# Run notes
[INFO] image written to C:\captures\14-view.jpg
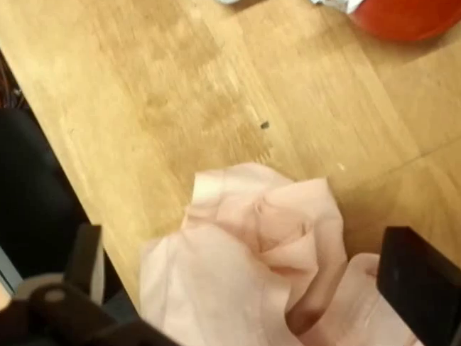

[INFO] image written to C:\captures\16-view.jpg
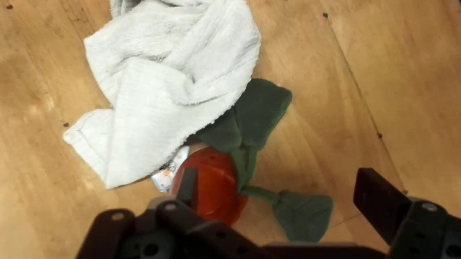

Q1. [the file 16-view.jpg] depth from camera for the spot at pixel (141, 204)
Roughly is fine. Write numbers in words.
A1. thirty-one centimetres

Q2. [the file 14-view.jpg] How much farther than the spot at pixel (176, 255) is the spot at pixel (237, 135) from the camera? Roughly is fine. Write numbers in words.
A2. five centimetres

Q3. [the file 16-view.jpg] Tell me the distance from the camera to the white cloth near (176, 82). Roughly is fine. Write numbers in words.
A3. twenty-seven centimetres

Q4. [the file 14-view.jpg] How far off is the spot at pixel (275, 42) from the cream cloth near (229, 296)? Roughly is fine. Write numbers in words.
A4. seventeen centimetres

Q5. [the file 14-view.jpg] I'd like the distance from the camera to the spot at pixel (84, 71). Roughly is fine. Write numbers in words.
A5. thirty-eight centimetres

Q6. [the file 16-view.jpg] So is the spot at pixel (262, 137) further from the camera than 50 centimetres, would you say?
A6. nope

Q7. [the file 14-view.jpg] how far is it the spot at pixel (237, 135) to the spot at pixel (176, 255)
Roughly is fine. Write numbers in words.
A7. ten centimetres

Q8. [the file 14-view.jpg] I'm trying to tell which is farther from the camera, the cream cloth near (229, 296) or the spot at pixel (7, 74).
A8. the spot at pixel (7, 74)

